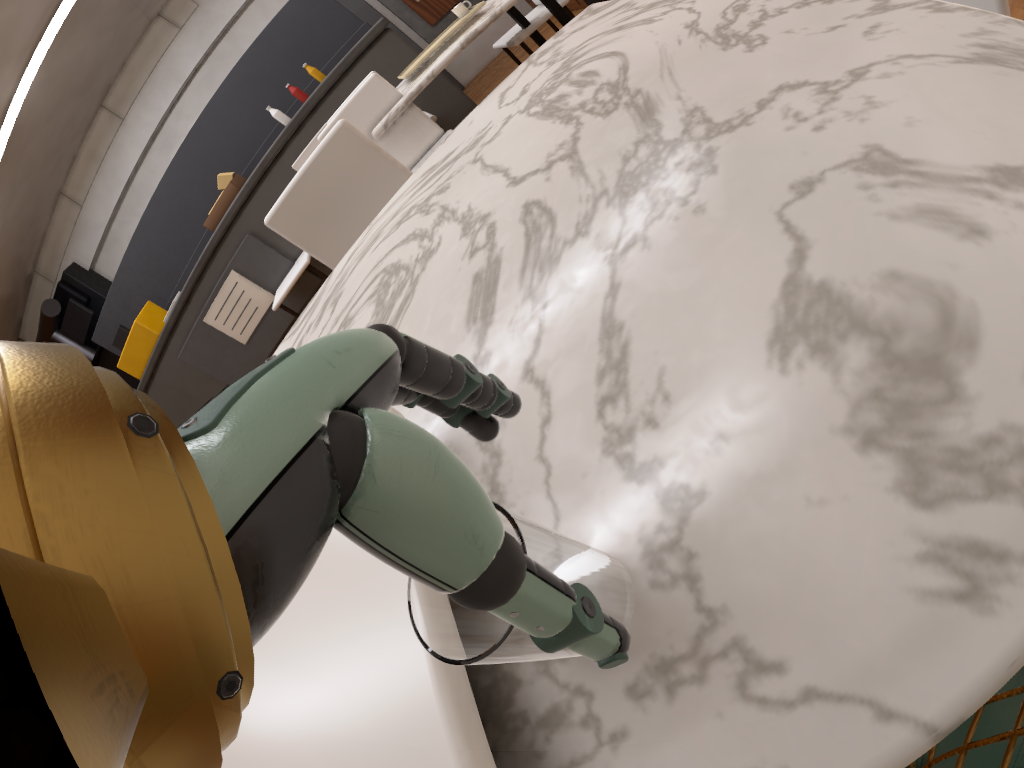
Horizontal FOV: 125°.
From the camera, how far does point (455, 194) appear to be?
1.983ft

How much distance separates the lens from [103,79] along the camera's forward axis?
2543 mm

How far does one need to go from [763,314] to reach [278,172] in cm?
329.3

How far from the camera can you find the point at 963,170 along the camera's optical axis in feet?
0.512

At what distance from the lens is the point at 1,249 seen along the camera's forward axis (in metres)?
2.354

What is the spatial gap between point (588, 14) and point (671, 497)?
34.12 inches

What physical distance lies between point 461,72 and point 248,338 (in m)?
3.501

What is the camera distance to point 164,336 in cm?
294.7

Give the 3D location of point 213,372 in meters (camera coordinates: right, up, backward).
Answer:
(-2.454, 0.095, -3.307)

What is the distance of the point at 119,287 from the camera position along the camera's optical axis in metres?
3.225

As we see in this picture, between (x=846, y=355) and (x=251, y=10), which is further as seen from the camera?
(x=251, y=10)

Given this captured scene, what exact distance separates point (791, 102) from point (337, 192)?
126.8cm

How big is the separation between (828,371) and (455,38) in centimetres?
237.4

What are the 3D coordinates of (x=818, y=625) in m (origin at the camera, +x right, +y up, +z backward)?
(0.124, -0.098, -0.143)

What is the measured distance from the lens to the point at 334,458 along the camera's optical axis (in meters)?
0.072

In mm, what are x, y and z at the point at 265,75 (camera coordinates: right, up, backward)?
(-1939, 2427, -2760)

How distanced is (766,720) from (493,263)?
1.362 feet

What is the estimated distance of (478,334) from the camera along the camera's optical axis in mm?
402

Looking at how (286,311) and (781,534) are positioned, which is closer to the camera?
(781,534)

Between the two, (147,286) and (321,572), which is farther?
(147,286)

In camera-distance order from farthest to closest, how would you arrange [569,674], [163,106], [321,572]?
1. [163,106]
2. [321,572]
3. [569,674]

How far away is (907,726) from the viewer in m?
0.096

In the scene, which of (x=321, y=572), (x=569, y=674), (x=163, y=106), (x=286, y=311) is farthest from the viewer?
(x=163, y=106)
